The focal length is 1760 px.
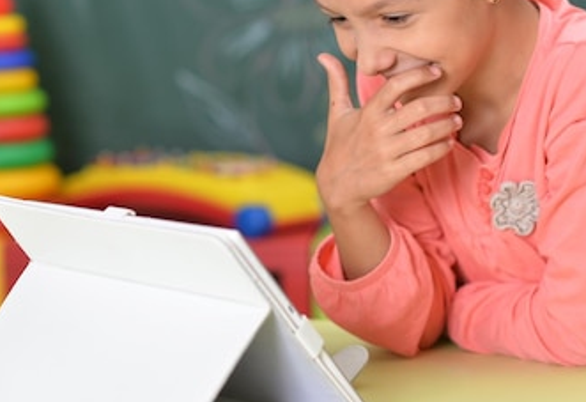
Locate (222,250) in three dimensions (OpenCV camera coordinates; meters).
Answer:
(-0.04, 0.03, 1.06)

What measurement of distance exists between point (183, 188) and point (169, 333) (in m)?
1.34

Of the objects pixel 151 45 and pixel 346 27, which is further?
pixel 151 45

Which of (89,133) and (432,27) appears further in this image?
(89,133)

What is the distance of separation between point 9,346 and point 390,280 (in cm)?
32

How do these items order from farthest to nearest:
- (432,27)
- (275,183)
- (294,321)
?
(275,183) > (432,27) > (294,321)

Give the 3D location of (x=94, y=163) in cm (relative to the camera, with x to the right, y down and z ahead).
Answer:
(-31, -6, 272)

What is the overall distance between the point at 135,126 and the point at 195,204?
33cm

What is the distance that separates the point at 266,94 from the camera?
8.87ft

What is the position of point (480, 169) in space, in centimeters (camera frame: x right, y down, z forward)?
(15, -3, 142)

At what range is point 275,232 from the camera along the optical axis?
2441 millimetres

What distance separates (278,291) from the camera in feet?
3.57

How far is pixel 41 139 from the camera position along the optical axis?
2531 millimetres

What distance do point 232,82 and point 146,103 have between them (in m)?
0.14

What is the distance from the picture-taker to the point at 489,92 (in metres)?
1.43

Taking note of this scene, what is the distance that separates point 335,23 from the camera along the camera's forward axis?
136cm

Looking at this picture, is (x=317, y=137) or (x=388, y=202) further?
(x=317, y=137)

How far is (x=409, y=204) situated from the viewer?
57.8 inches

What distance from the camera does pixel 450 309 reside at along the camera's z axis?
1.41 metres

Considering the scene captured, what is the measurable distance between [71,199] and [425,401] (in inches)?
54.1

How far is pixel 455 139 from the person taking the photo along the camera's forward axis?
146 cm

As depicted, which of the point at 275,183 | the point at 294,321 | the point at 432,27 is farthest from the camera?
the point at 275,183

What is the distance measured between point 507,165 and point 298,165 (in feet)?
4.41
